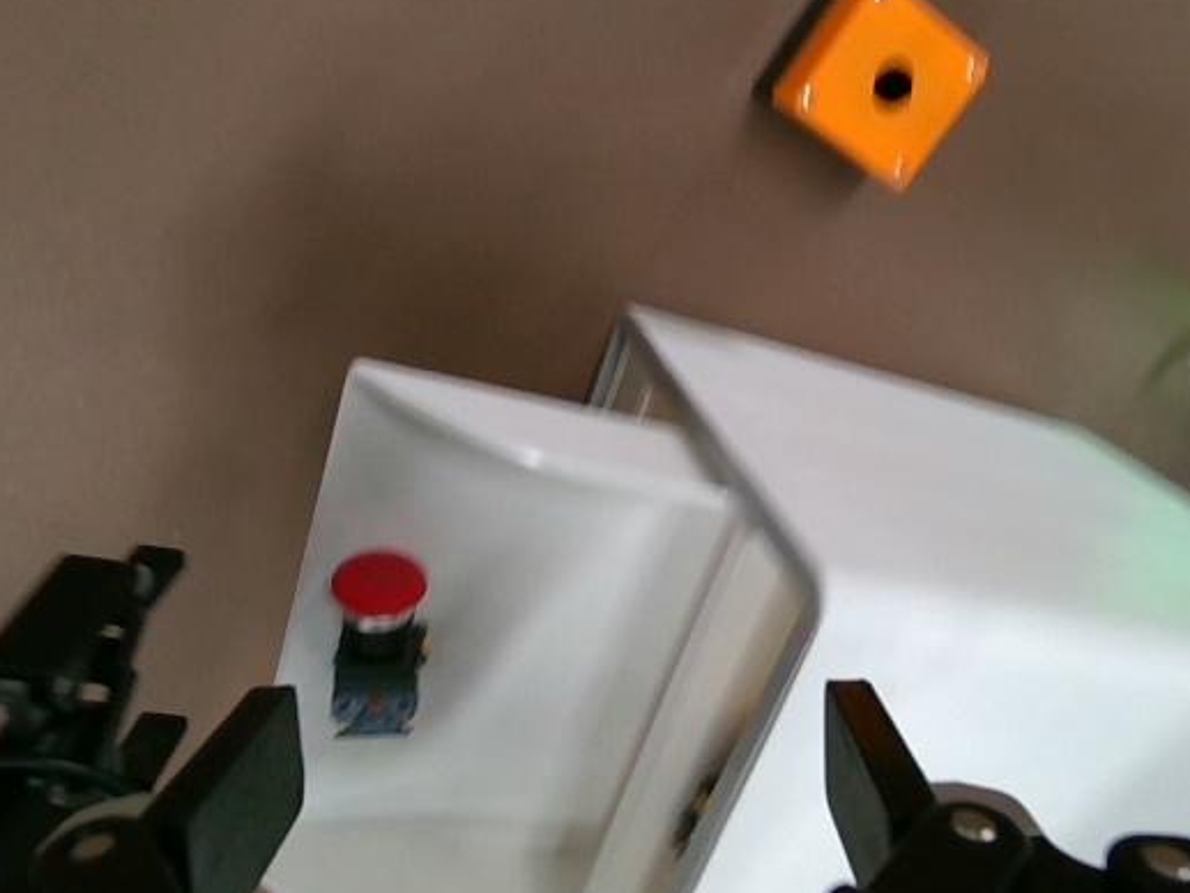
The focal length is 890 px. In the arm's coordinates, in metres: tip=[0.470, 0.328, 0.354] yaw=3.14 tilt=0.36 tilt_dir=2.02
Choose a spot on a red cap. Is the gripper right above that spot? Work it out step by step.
Red cap: at (378, 583)
Where the gripper would land: (487, 209)
Gap right in the picture ≈ -0.060 m
Gap up in the picture ≈ -0.111 m
Picture right, in the arm's axes = (cos(yaw), sin(yaw)) = (cos(3.14), sin(3.14)) = (-1.000, 0.002)
Picture up, in the arm's axes = (-sin(yaw), cos(yaw)) = (-0.002, -1.000)
Move = gap right * picture right + gap up * picture up = -0.060 * (-1.000, 0.002) + (-0.111) * (-0.002, -1.000) = (0.060, 0.111) m
Goal = tip + move = (0.470, 0.328) + (0.060, 0.111) = (0.530, 0.439) m
Distance to move = sqrt(0.060^2 + 0.111^2) = 0.126 m
Lined up (within 0.02 m)? 0.126 >= 0.02, so no
